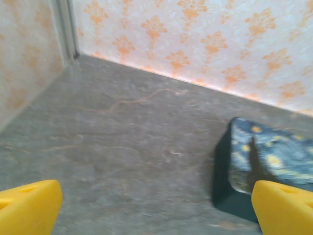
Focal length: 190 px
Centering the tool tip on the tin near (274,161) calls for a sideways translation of 6.3 in right.
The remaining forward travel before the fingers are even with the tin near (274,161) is 5.6 in.
